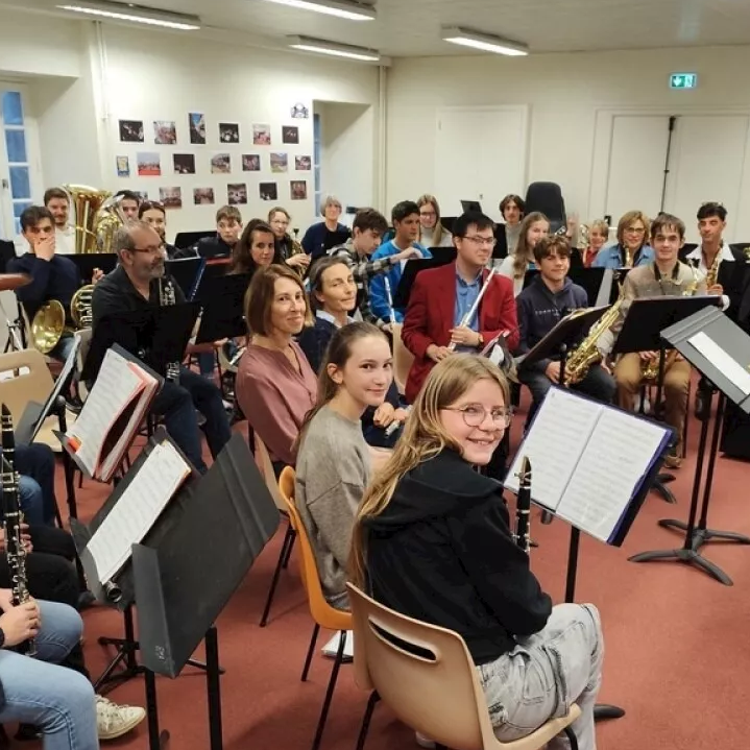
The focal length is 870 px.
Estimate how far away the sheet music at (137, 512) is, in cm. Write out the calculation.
Endpoints: (177, 449), (86, 575)
True size ~ 35.7 cm
Size in pixels = sqrt((177 - 86)**2 + (575 - 449)**2) = 155 px
Depth = focal length * true size / size in pixels = 870 * 35.7 / 155 = 200.4 cm
